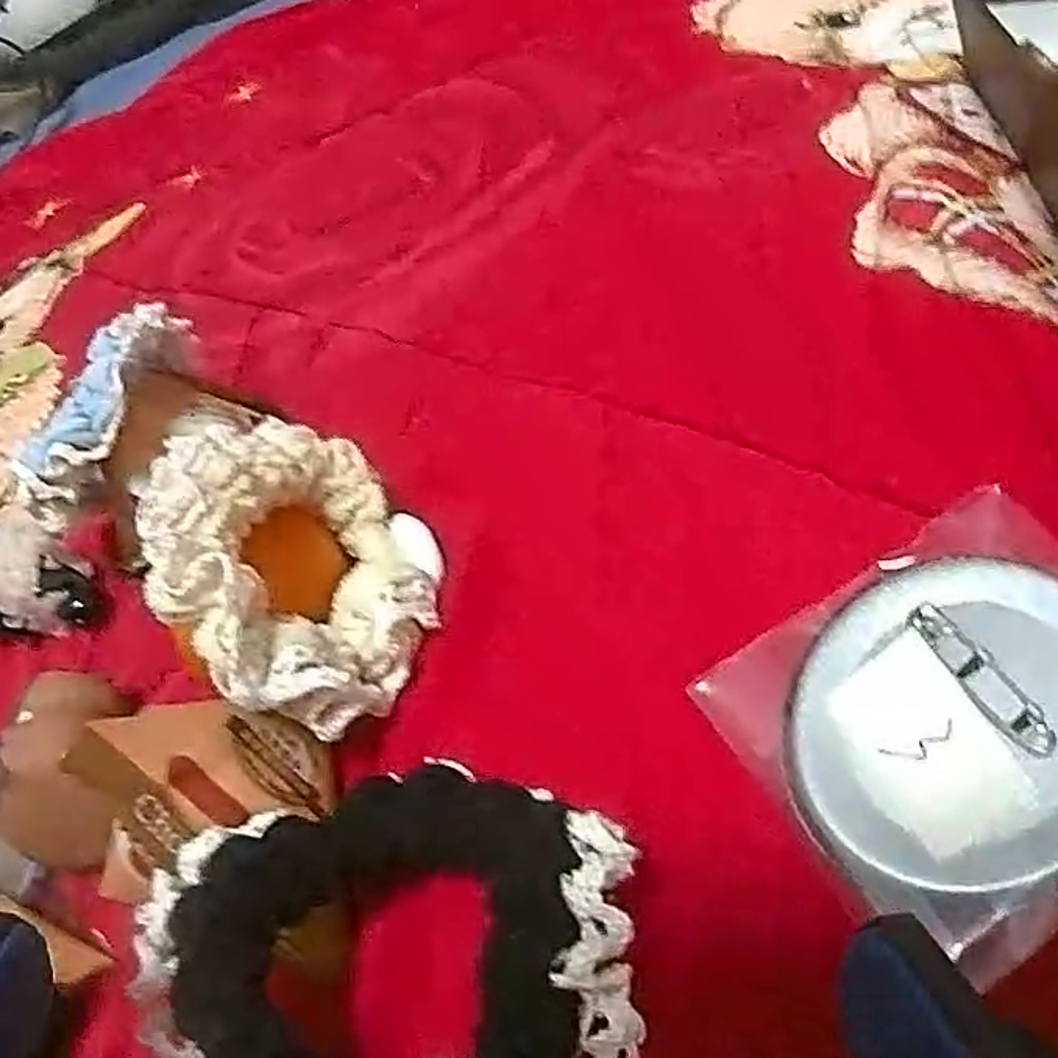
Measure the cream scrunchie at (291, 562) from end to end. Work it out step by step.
Actual span: about 5.7 cm
Edges: (196, 423), (359, 715)
Apparent span = sqrt((359 - 196)^2 + (715 - 423)^2) = 334 px
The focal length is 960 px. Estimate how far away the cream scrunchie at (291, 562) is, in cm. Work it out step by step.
Distance = focal length * actual span / apparent span = 960 * 5.7 / 334 = 16.4 cm
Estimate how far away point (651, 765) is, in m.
0.145
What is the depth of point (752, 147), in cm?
23.4
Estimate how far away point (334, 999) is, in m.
0.140
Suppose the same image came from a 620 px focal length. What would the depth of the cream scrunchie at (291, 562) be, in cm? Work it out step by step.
Distance = focal length * actual span / apparent span = 620 * 5.7 / 334 = 10.6 cm
